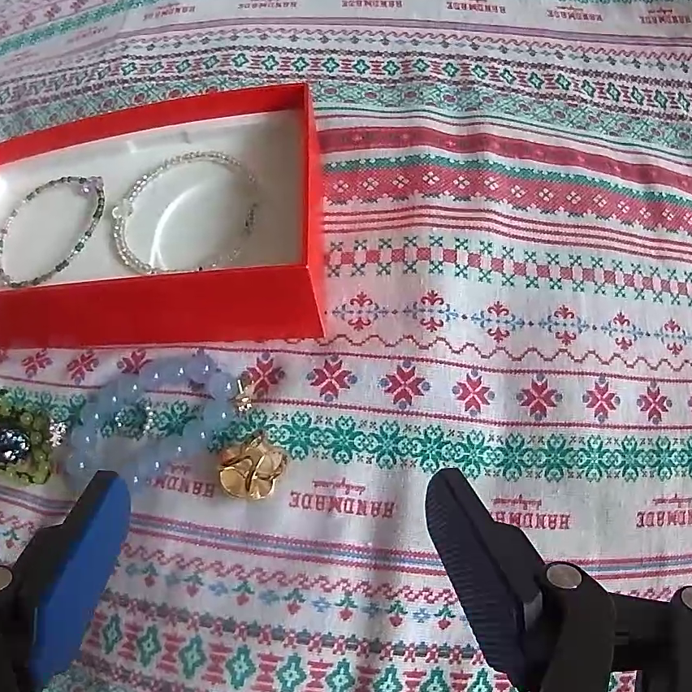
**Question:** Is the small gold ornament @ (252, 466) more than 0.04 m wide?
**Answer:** nope

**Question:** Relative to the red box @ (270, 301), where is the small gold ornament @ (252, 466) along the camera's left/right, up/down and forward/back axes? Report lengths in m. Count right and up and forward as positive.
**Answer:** -0.007, -0.062, 0.010

